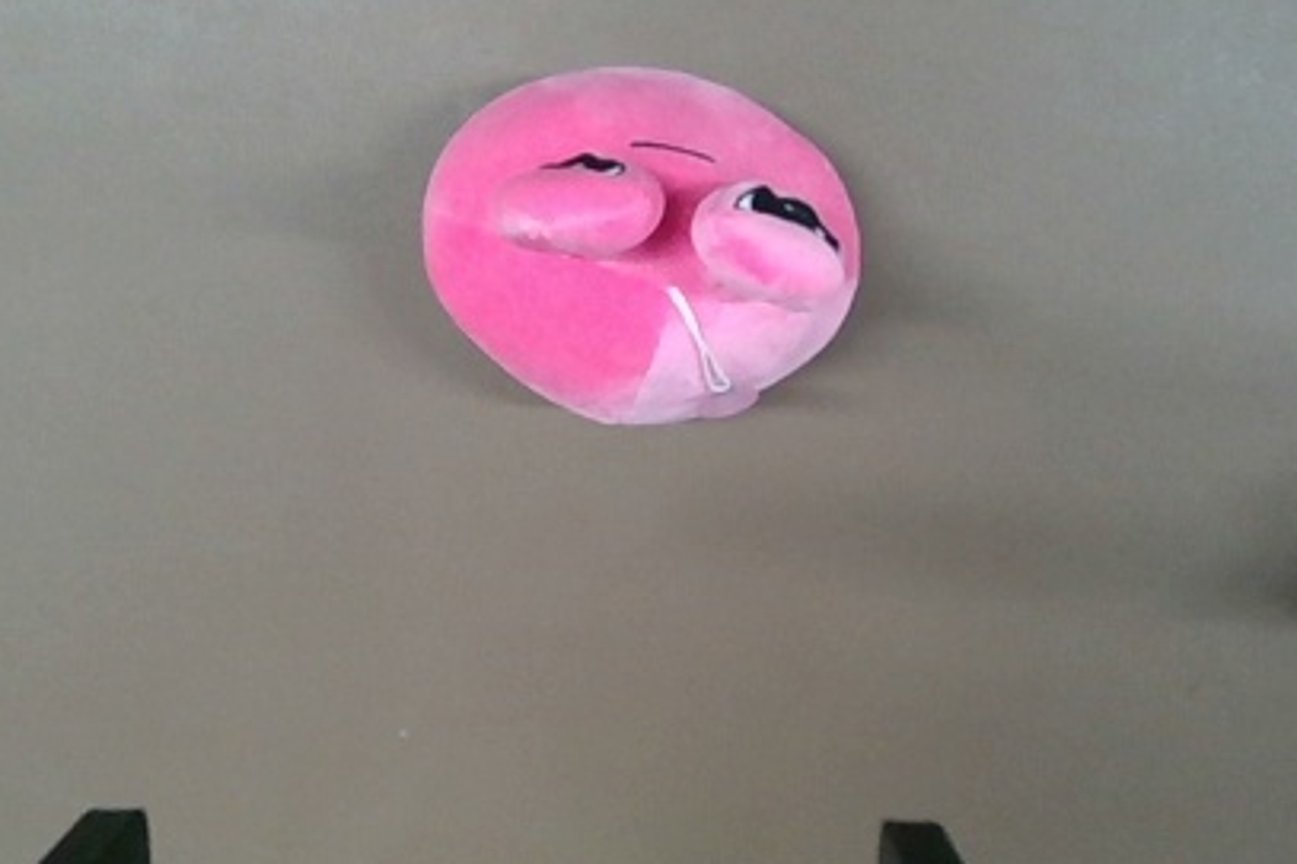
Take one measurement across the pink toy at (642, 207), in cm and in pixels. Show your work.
True size: about 14.6 cm
Endpoints: (642, 71), (642, 422)
Size in pixels = 422 - 71 = 351 px
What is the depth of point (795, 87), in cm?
57.7
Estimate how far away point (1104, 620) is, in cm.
63.6
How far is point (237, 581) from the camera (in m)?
0.652
